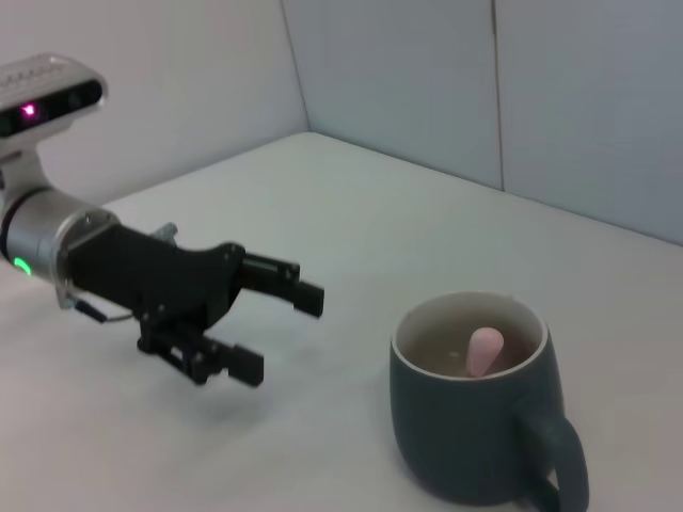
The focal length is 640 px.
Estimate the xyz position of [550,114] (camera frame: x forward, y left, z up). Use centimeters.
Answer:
(57.7, -17.8, 12.7)

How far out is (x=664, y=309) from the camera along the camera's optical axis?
18.14 inches

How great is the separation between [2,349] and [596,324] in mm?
488

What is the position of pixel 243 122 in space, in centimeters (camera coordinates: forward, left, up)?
(91.3, 14.8, 19.1)

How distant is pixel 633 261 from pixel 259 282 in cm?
30.1

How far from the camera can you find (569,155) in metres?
0.58

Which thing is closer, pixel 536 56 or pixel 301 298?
pixel 301 298

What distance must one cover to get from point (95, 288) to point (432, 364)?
21.3 centimetres

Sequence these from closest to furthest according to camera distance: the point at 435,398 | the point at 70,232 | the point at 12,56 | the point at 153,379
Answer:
1. the point at 435,398
2. the point at 70,232
3. the point at 153,379
4. the point at 12,56

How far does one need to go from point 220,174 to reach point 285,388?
475 mm

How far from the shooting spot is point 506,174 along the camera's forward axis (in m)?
0.66

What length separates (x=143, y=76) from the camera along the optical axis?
812mm

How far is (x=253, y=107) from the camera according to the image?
0.91m

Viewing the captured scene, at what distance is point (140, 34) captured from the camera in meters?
0.79

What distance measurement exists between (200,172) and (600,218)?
20.97 inches

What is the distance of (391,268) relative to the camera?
57.5 cm

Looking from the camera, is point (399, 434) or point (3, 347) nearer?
point (399, 434)

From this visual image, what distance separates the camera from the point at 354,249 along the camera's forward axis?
0.62 metres

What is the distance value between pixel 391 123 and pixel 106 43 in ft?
1.15

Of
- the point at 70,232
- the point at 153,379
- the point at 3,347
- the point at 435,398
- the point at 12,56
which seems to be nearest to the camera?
the point at 435,398

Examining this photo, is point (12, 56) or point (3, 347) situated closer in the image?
point (3, 347)

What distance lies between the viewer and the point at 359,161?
822 mm

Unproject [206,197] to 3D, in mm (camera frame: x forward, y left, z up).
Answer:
(799, 176, 74)
